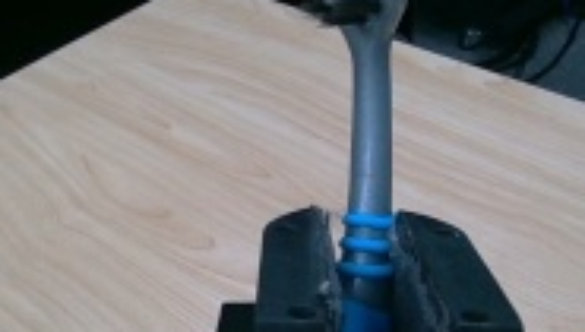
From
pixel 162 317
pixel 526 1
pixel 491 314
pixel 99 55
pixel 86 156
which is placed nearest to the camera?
pixel 491 314

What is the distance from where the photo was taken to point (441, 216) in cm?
38.4

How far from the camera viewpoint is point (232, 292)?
0.359 meters

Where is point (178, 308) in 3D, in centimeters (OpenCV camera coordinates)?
(-6.0, 7.5, 35.6)

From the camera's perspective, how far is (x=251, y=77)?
0.528 metres

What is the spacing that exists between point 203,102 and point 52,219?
0.141 m

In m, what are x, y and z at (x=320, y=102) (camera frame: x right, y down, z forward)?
(0.020, -0.043, 0.488)

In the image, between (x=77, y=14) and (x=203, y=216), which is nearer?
(x=203, y=216)

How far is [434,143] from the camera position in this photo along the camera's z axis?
435 mm

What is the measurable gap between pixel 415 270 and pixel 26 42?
0.842 m

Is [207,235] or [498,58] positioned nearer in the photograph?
[207,235]

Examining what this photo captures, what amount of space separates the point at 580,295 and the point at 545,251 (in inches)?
1.27

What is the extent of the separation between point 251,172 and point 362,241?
0.343 metres

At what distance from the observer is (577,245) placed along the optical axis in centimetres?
35.3

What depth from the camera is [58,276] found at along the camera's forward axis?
1.270 ft

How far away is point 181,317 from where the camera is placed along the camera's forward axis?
0.351 metres

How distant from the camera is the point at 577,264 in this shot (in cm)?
34.3

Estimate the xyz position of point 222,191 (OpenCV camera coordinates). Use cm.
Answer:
(-4.3, 1.7, 42.6)

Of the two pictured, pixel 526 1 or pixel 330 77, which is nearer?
pixel 330 77

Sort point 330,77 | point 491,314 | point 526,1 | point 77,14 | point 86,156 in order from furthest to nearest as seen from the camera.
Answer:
point 526,1 > point 77,14 > point 330,77 > point 86,156 > point 491,314

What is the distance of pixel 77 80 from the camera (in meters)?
0.557

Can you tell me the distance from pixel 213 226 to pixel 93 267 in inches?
2.84

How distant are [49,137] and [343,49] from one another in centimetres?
22.7
